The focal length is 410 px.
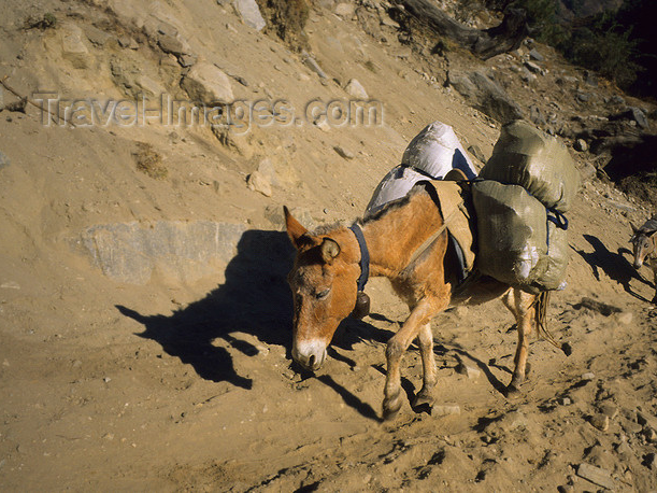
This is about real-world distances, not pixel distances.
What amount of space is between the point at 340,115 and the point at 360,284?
7022mm

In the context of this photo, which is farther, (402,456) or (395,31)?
(395,31)

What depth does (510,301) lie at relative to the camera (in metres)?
5.16

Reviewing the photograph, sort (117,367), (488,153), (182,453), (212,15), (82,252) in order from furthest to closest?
(488,153)
(212,15)
(82,252)
(117,367)
(182,453)

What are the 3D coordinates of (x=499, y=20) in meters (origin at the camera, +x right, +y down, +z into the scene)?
(8.10, -10.65, 18.87)

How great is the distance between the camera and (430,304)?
12.6ft

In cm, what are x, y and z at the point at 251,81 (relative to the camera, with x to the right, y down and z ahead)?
(-147, -316, 785)

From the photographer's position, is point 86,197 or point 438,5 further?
point 438,5

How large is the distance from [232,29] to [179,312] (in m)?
7.21

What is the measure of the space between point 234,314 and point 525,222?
343cm

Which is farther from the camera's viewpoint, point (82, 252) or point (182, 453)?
point (82, 252)

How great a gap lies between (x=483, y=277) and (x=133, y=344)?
362 cm

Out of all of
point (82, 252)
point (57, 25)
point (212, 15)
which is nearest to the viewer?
point (82, 252)

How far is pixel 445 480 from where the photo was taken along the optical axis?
9.77 feet

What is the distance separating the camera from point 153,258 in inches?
194

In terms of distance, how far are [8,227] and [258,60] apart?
6203 millimetres

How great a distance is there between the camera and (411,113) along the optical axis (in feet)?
39.7

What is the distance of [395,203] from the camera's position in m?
3.79

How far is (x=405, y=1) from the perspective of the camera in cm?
1544

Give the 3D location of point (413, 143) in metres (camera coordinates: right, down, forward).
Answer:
(1.20, -1.44, 5.65)

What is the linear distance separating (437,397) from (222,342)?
2379 mm

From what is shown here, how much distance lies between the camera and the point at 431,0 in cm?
1718

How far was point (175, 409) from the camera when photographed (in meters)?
3.47
